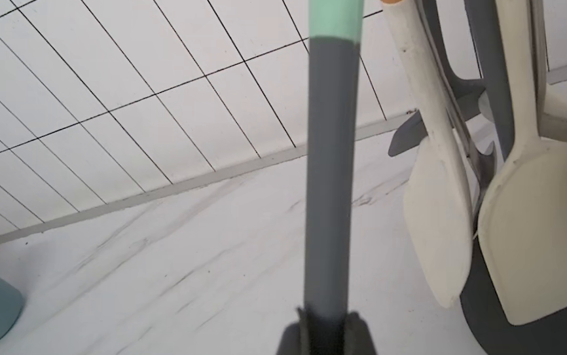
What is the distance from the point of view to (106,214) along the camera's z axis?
2.447 ft

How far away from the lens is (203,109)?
0.59m

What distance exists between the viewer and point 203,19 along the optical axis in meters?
0.49

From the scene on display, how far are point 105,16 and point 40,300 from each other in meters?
0.37

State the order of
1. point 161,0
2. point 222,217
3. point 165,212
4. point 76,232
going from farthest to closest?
point 76,232, point 165,212, point 222,217, point 161,0

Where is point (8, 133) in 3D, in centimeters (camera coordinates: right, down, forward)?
(-39.0, -6.6, 66.9)

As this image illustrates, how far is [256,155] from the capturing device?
64.7cm

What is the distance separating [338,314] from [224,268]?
46.1 centimetres

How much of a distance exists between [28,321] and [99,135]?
23.7cm

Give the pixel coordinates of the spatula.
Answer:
[332, 111]

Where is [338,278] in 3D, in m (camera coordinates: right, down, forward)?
(0.011, 0.018, 0.089)

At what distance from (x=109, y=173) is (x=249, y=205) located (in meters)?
0.26

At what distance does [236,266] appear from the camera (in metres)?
0.53

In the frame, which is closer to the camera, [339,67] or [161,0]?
[339,67]

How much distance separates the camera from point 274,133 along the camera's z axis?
0.61m

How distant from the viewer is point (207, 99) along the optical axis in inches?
22.90

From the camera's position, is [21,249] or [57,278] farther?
[21,249]

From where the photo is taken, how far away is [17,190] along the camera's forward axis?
2.508 feet
